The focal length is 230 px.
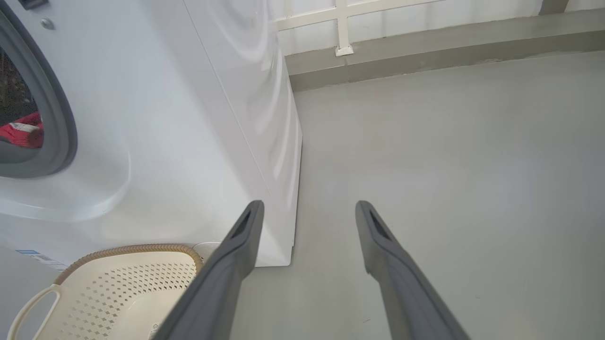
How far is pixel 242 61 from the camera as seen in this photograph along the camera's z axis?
281 mm

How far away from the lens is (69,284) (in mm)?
360

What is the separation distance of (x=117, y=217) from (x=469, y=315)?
51.0 cm

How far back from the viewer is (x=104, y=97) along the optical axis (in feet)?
0.643

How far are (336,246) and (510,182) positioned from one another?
0.370 metres

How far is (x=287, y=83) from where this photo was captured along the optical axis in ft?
1.757

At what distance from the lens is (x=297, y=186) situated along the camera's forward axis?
53.8 centimetres

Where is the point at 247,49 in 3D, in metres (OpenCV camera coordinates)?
(-0.071, -0.156, 0.302)

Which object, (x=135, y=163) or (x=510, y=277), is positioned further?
(x=510, y=277)

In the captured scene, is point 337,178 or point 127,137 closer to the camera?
point 127,137

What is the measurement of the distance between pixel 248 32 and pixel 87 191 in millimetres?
304

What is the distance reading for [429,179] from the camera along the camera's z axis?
1.632ft

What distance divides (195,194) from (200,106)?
121mm

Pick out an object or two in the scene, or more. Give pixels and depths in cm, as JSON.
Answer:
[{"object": "washing machine", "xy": [189, 118], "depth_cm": 19.6}]

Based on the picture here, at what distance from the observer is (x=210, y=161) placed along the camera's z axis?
0.760 ft

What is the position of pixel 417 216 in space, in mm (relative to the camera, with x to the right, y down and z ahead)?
(221, 94, 444)

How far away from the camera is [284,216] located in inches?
15.64
